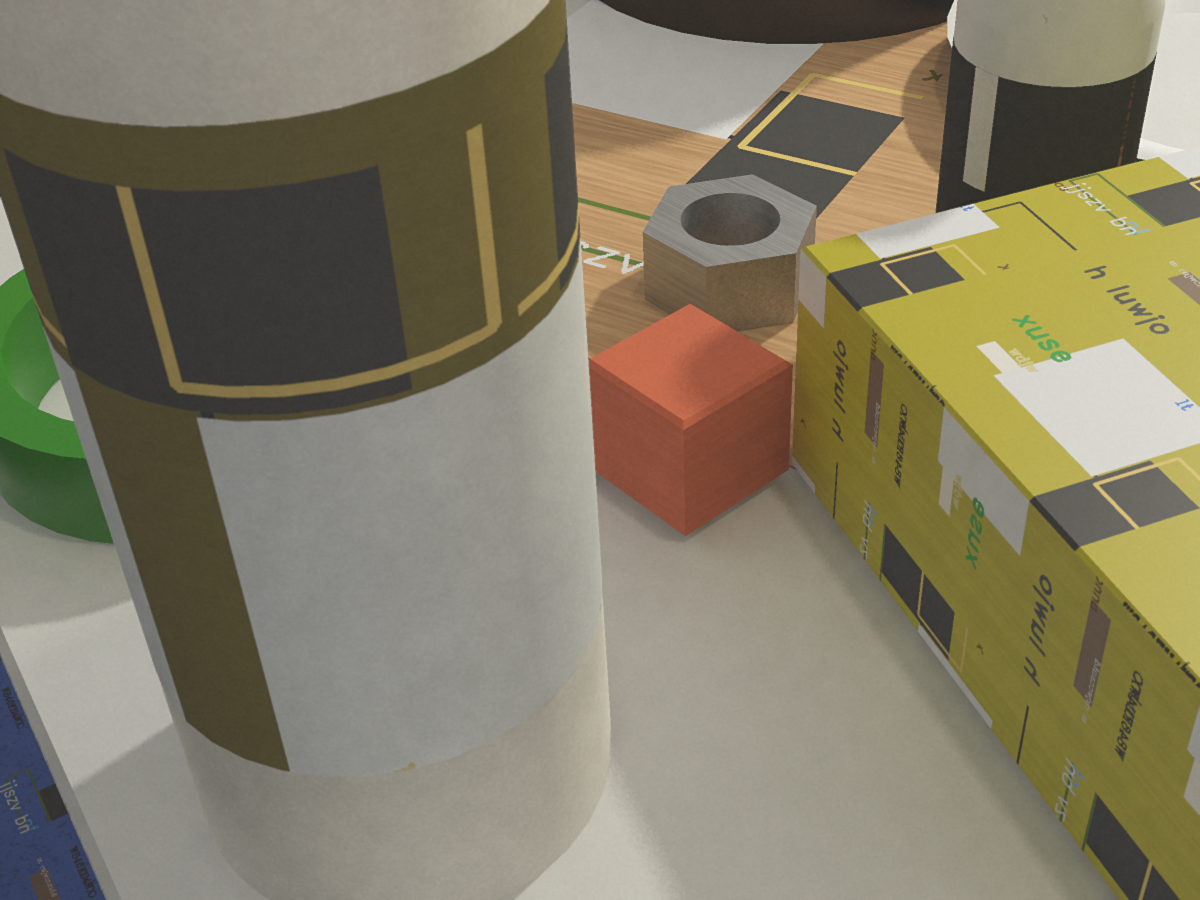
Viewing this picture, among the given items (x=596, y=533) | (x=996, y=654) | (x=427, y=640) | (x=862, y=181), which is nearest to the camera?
(x=427, y=640)

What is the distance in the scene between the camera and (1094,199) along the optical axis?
12.82 inches

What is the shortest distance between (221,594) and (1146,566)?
0.451 feet

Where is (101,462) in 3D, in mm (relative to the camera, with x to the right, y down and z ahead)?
(-68, 2, 220)

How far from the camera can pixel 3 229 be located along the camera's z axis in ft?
1.47

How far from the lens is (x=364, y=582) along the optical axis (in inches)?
8.58

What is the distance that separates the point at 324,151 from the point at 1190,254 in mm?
195

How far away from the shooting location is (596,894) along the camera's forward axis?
0.27m

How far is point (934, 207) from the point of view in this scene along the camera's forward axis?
0.43 meters

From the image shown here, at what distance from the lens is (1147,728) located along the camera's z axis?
0.24 meters

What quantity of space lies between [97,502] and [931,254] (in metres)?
0.18

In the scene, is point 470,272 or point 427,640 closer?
point 470,272

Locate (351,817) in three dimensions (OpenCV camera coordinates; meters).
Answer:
(-0.039, 0.057, 0.250)

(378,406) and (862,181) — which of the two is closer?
(378,406)

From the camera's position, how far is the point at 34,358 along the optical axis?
1.249 feet

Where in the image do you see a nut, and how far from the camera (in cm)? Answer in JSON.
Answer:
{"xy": [728, 272], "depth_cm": 38.2}

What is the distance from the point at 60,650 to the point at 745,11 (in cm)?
30.2

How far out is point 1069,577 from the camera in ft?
0.83
